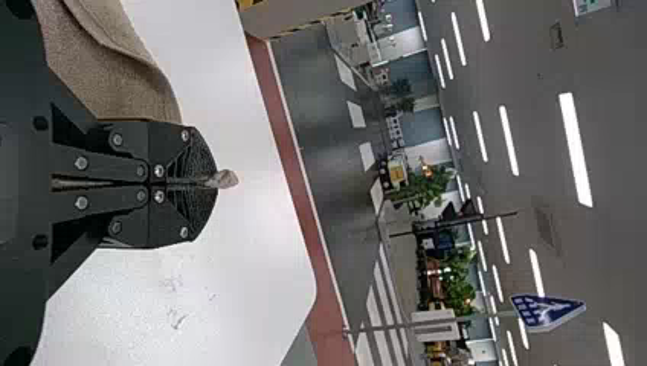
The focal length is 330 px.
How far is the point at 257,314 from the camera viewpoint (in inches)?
16.33

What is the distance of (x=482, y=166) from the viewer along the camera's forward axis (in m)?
8.921

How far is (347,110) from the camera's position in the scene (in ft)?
21.069

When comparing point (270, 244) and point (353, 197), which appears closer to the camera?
point (270, 244)

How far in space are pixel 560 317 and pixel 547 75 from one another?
275.6cm

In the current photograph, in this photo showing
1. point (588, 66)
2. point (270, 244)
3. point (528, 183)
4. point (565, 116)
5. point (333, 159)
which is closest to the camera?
point (270, 244)

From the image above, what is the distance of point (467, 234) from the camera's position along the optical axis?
12.551 metres

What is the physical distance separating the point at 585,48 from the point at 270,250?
12.107ft

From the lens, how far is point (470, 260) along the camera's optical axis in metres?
12.392

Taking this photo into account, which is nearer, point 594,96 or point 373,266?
point 594,96

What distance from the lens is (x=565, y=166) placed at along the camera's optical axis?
3.990 m

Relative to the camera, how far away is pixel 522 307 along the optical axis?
108.72 inches

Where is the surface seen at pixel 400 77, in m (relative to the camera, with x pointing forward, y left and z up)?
(12.515, -2.725, 3.964)

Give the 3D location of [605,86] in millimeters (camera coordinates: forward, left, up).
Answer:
(2817, -2372, 820)

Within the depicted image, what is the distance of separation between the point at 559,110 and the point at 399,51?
930.7cm

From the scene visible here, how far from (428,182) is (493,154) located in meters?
1.950

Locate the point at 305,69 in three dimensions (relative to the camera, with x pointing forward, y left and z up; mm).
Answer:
(4230, 288, 1437)

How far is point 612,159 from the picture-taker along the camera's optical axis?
9.759ft

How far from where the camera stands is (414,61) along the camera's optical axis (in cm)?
1229.2

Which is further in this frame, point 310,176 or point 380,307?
point 380,307

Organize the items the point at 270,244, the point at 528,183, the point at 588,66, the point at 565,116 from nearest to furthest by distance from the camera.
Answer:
the point at 270,244 → the point at 588,66 → the point at 565,116 → the point at 528,183

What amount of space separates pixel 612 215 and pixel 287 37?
12.748ft

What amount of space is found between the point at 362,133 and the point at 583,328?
518.9 cm
